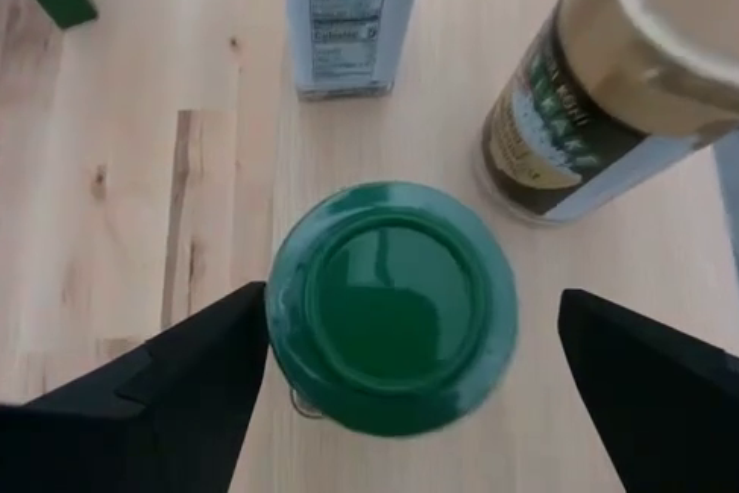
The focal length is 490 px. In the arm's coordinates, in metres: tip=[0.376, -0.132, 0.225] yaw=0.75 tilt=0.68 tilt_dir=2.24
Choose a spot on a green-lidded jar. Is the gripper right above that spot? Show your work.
Green-lidded jar: at (389, 307)
Going straight down, the gripper lands at: (419, 307)
Error right in the picture ≈ -0.009 m
Error up in the picture ≈ -0.004 m
Picture right, in the arm's axes = (cos(yaw), sin(yaw)) = (cos(0.75), sin(0.75)) = (0.732, 0.682)
Picture up, in the arm's axes = (-sin(yaw), cos(yaw)) = (-0.682, 0.732)
Move = error right * picture right + error up * picture up = -0.009 * (0.732, 0.682) + (-0.004) * (-0.682, 0.732) = (-0.004, -0.009) m
Goal = tip + move = (0.376, -0.132) + (-0.004, -0.009) = (0.372, -0.141) m
Length of the move = sqrt((-0.004)^2 + (-0.009)^2) = 0.010 m
Lined up (within 0.02 m)? 0.010 < 0.02, so yes
